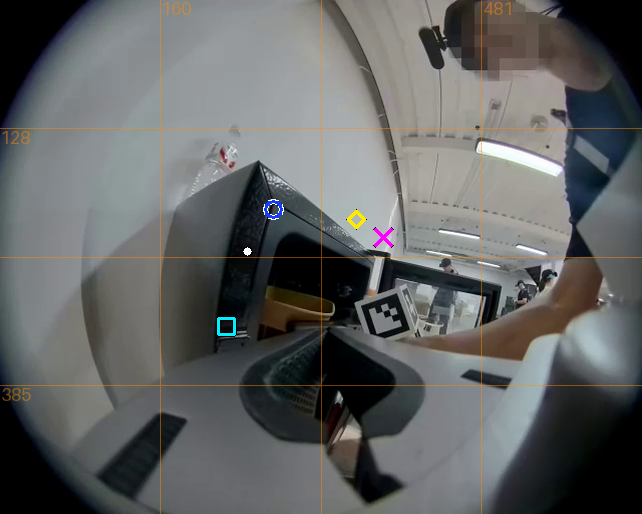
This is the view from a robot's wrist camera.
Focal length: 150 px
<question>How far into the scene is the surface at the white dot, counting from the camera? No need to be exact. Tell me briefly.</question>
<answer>Around 9cm.</answer>
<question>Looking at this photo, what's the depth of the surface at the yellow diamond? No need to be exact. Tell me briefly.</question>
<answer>121cm, roughly.</answer>
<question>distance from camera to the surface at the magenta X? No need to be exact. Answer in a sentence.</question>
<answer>The depth is 225cm.</answer>
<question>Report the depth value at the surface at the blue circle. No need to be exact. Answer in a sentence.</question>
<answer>The surface at the blue circle sits about 10cm away.</answer>
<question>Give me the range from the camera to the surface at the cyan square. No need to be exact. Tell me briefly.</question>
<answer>Depth: 8cm.</answer>
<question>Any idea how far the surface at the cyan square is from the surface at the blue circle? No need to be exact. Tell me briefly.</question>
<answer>Roughly 8cm in a straight line.</answer>
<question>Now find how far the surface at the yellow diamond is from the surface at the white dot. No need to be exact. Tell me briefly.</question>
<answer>Around 120cm, point to point.</answer>
